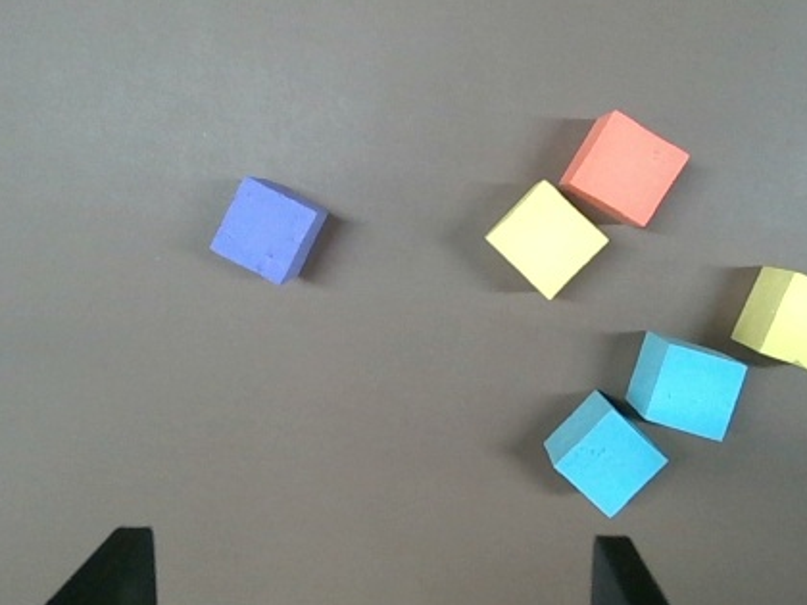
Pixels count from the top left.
The vertical direction in the picture that takes the orange block at (627, 168) to the cyan block at (600, 452) is down.
Measured along the camera's axes, the move that sends the cyan block at (600, 452) to where the yellow block at (544, 237) is comes to 0.044 meters to the left, 0.157 meters up and 0.017 meters back.
To reach the horizontal middle of the picture, the orange block at (627, 168) must slide left.
